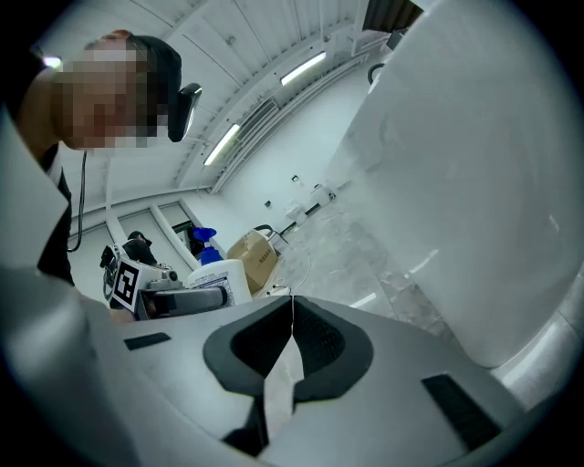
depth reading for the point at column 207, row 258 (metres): 0.18
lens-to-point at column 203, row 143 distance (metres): 2.32
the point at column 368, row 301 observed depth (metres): 0.54
